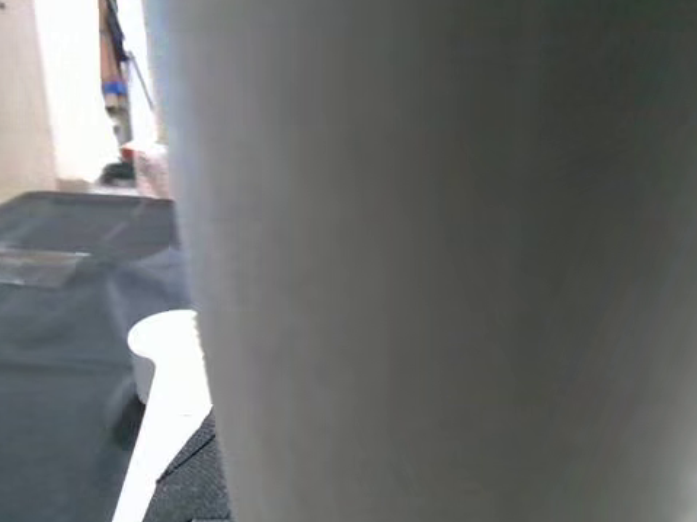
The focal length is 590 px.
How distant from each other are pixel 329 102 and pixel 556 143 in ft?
0.049

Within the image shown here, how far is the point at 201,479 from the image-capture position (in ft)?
0.233

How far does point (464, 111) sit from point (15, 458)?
30.2 cm

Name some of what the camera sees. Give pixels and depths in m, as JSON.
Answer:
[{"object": "upright white table leg", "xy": [472, 274], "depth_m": 0.041}]

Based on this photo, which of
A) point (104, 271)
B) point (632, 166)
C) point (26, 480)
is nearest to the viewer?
point (632, 166)

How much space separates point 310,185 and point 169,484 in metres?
0.047

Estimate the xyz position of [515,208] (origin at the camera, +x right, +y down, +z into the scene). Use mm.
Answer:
(11, -3, 39)

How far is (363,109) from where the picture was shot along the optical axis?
1.55 inches

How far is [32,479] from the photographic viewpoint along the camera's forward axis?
260mm

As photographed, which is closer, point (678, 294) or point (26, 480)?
point (678, 294)

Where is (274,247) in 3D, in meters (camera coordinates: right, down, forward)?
(-0.006, -0.001, 0.046)

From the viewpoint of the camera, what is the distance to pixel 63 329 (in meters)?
0.385

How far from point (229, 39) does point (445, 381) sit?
0.097 ft

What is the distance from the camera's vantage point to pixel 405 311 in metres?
0.044

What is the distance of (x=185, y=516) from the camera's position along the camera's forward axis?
6.6cm

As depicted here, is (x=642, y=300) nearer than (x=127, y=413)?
Yes

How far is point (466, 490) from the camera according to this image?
0.049m

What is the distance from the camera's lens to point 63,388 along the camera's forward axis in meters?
0.324
